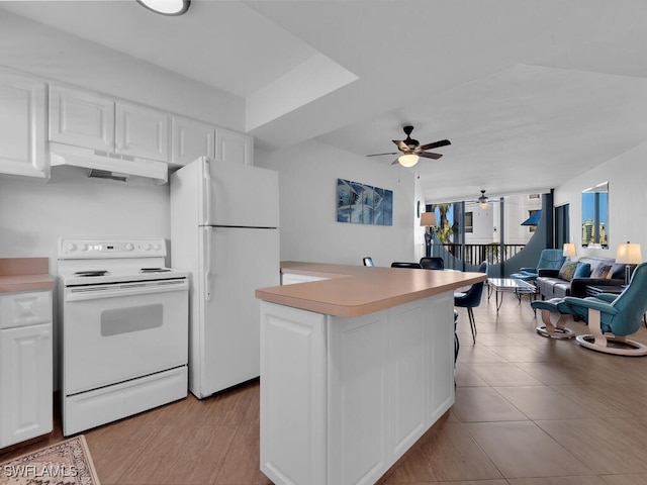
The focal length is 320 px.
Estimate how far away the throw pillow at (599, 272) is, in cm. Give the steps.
Edge pixels: (589, 277), (612, 266)
Real span ≈ 38.5 cm
Apparent span = sqrt((612 - 589)^2 + (277 - 266)^2) = 25 px
Distance = focal length * real span / apparent span = 320 * 38.5 / 25 = 492.8 cm
